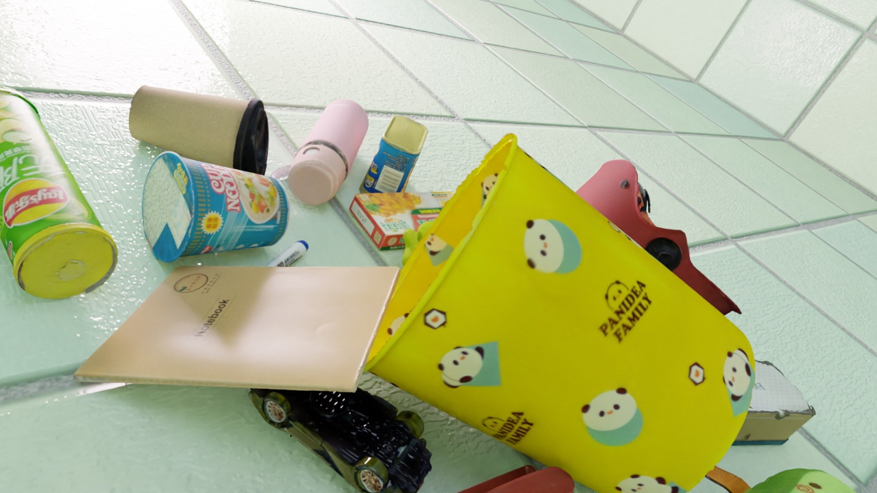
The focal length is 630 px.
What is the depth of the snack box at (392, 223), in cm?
77.8
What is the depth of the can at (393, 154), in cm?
81.8
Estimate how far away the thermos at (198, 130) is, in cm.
69.7
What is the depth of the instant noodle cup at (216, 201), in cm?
59.4
